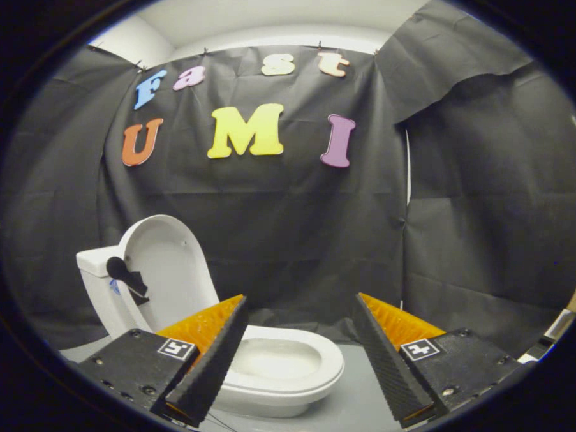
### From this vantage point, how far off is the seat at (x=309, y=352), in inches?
About 18.3 inches.

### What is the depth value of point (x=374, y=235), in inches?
About 39.6 inches.

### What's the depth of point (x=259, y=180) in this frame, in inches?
About 39.2 inches.

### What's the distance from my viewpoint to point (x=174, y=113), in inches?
About 37.0 inches.

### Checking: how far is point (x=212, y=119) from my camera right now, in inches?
About 37.5 inches.

